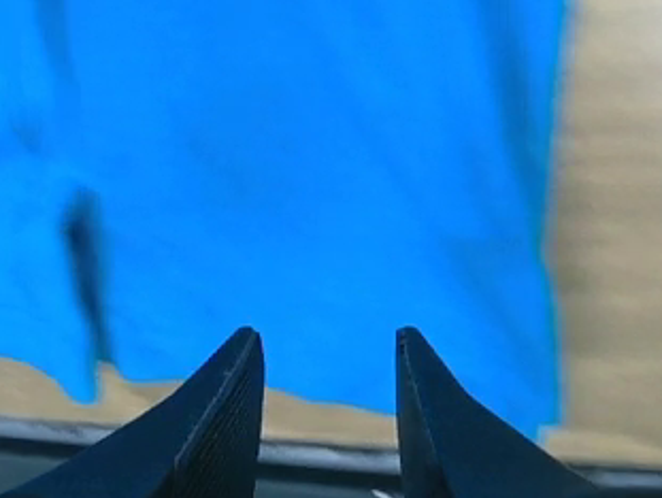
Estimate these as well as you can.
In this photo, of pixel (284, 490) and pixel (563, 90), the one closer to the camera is pixel (563, 90).
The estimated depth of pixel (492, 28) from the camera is 7 inches.
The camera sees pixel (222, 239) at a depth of 9 inches.
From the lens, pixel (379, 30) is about 7 inches away.
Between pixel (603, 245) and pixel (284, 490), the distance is 5 inches.
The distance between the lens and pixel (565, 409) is 9 inches.
